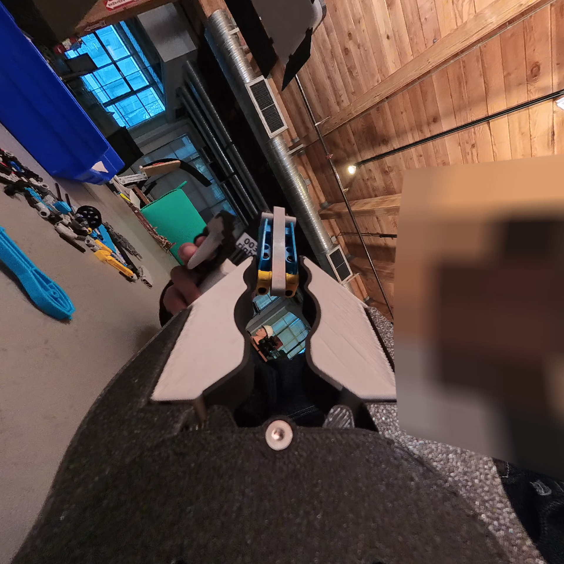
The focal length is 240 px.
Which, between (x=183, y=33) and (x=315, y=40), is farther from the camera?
(x=183, y=33)

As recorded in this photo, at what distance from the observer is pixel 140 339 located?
28.0 centimetres

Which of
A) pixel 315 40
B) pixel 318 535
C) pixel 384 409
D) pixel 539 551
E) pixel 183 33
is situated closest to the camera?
pixel 318 535

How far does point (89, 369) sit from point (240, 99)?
4159 millimetres

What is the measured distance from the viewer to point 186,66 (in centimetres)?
464.3

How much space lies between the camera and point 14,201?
0.774ft

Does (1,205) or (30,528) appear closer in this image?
(30,528)

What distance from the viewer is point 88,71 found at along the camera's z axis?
9.518ft

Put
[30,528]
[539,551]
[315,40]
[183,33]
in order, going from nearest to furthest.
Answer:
[30,528]
[539,551]
[315,40]
[183,33]

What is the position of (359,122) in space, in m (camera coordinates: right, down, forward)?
(0.998, -2.056, 3.052)

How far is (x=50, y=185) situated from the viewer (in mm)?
352

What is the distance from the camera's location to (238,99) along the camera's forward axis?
11.046 ft

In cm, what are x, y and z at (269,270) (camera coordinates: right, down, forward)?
(-0.7, -0.7, 14.0)

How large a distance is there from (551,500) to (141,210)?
158.2 cm

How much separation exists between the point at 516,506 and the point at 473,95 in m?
2.92

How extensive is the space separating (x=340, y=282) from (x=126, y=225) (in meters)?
4.07

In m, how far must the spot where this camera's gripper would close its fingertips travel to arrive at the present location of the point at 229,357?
0.09

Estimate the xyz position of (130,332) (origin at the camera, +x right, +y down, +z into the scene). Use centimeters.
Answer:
(-17.1, 5.7, 26.8)

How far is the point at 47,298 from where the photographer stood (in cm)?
16.9

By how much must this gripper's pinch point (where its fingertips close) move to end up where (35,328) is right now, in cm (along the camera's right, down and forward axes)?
(-16.2, 4.5, 0.3)

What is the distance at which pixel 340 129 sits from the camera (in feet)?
10.99

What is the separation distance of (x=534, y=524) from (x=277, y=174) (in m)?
4.11

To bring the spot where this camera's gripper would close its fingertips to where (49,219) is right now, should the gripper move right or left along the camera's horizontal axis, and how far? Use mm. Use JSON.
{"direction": "left", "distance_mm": 270}

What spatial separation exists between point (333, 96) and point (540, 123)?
2.19 meters

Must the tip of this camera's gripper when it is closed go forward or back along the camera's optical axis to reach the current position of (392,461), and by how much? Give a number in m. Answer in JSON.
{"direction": "back", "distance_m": 0.105}

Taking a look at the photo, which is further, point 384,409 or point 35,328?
point 35,328

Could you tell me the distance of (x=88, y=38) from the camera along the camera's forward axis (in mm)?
4654
